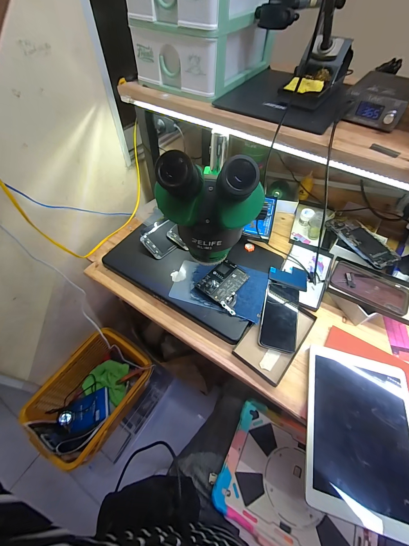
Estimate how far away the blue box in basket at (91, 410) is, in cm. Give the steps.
Edges: (67, 427), (109, 408)
Actual span ≈ 16.1 cm
Apparent span = √((109 - 67)² + (427 - 408)²) = 46 px
Focal length ≈ 230 px
Depth = focal length × actual span / apparent span = 230 × 16.1 / 46 = 80.5 cm
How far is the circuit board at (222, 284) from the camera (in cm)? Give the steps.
Edges: (195, 285), (235, 314)
Actual span ≈ 11.3 cm
Apparent span = √((235 - 195)² + (314 - 285)²) = 49 px
Depth = focal length × actual span / apparent span = 230 × 11.3 / 49 = 53.0 cm
